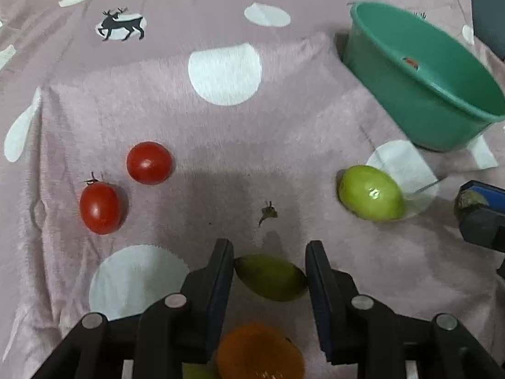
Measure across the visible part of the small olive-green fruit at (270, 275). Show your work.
Actual size ≈ 1.8 cm
Edges: (264, 298), (276, 256)
Size in pixels = sqrt((276 - 264)^2 + (298 - 256)^2) = 44 px
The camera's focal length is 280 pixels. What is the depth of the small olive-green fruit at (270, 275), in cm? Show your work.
Distance = focal length * actual size / size in pixels = 280 * 1.8 / 44 = 11.5 cm
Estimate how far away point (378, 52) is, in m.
0.21
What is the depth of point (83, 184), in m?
0.16
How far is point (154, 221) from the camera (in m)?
0.17
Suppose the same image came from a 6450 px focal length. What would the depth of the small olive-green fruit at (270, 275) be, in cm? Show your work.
Distance = focal length * actual size / size in pixels = 6450 * 1.8 / 44 = 263.9 cm
